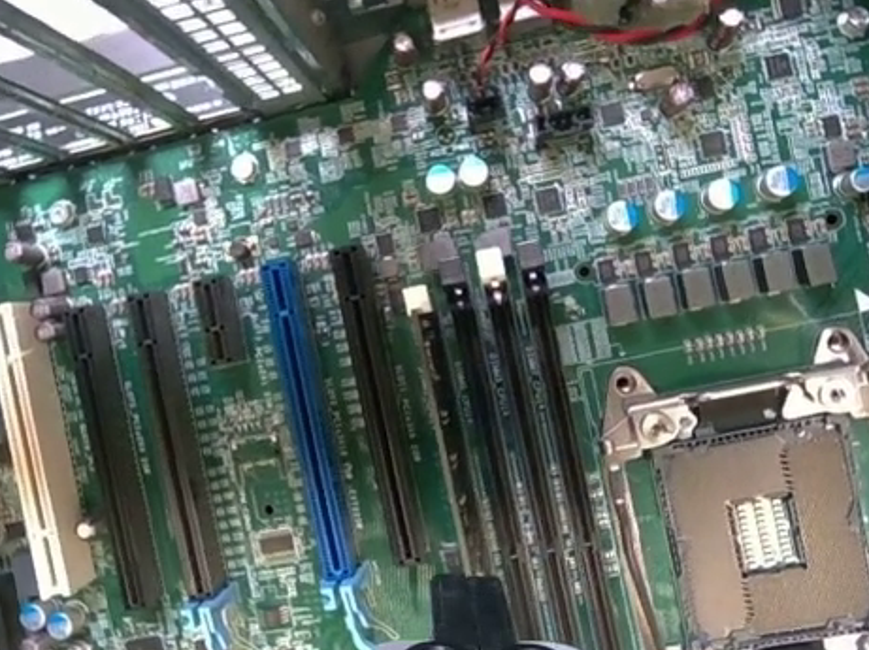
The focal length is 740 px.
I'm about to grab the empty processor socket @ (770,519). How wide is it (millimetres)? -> It's about 48mm across.
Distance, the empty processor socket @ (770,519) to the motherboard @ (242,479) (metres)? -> About 0.149m apart.
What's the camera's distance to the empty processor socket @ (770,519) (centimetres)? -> 20.0cm or so.
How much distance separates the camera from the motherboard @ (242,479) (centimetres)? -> About 21.9cm.
